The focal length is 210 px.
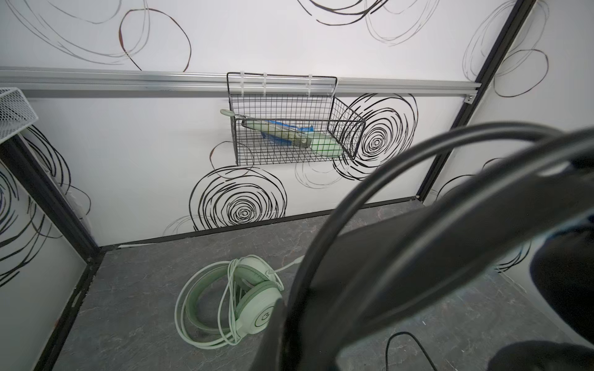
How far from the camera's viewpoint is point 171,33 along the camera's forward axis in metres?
0.41

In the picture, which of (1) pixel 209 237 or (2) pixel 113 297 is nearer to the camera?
(2) pixel 113 297

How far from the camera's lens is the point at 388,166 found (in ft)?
0.23

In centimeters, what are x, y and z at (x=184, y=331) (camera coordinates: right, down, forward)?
(-23.7, 28.7, 44.5)

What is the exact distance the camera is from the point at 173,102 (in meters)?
0.48

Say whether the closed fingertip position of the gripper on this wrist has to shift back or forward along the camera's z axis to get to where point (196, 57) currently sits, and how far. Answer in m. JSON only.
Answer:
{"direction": "forward", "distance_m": 0.345}

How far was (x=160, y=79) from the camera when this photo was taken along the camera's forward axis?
1.337 ft

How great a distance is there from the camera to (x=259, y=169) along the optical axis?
646mm

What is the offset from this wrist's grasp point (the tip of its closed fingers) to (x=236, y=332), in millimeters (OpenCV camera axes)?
(-114, 214, 314)

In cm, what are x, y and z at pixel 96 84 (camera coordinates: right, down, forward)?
(-36.9, -18.2, 38.6)

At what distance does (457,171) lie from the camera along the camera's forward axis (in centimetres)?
78.0

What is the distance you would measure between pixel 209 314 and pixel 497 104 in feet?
3.26

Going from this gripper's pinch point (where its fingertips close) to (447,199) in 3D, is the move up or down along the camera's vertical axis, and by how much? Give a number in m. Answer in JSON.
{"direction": "up", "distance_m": 0.048}

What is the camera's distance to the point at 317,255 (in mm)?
72

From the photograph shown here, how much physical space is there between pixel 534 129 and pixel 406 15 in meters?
0.61

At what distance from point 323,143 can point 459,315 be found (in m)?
0.54

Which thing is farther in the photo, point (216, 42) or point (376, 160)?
point (376, 160)

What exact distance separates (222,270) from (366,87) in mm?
584

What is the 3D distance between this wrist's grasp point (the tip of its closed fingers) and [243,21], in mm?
506

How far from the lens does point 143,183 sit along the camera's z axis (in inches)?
22.20

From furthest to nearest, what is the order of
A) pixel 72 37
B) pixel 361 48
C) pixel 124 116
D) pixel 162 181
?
pixel 162 181
pixel 361 48
pixel 124 116
pixel 72 37

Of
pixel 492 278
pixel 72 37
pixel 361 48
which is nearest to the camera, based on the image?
pixel 72 37

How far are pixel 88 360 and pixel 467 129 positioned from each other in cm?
65.2

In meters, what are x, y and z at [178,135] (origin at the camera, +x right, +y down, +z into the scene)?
(-0.292, -0.126, 0.523)

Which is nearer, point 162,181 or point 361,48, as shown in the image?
point 361,48

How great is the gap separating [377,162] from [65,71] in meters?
0.82

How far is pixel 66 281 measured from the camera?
0.51 meters
